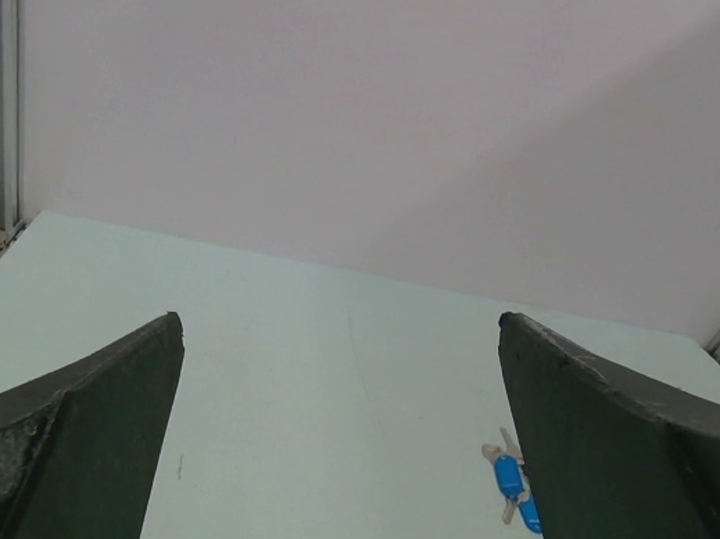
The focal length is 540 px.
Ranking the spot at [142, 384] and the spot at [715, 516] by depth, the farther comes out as the spot at [142, 384].
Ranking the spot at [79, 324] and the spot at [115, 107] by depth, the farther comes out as the spot at [115, 107].
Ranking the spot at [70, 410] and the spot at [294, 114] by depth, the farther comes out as the spot at [294, 114].
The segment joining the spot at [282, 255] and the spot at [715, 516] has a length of 76 cm.
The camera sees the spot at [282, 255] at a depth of 81 cm.
